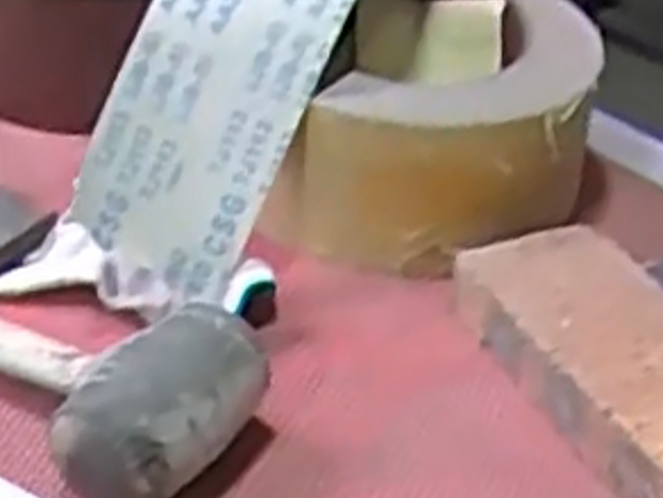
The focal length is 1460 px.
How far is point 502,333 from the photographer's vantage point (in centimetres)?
90.4

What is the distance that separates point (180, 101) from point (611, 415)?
33.8 centimetres

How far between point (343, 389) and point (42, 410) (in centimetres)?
17.9

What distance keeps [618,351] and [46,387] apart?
0.33 m

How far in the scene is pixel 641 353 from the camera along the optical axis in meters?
0.84

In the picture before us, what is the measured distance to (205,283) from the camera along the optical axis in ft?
2.99

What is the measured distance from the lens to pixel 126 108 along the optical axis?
2.977ft

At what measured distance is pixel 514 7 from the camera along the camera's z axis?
3.517 feet

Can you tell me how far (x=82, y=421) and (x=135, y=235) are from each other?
0.658 ft

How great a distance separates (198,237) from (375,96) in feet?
0.58

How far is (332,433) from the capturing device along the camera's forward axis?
0.83 meters

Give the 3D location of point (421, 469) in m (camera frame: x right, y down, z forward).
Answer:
(0.051, 0.125, 0.822)

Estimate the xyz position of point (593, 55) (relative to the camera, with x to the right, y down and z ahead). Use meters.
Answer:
(0.177, -0.130, 0.997)

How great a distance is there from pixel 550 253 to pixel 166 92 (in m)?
0.26

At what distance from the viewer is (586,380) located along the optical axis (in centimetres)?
81.7

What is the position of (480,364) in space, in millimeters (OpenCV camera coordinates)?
(93, 72, 909)

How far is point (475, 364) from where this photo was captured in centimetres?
90.7

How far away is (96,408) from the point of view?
73.0 centimetres
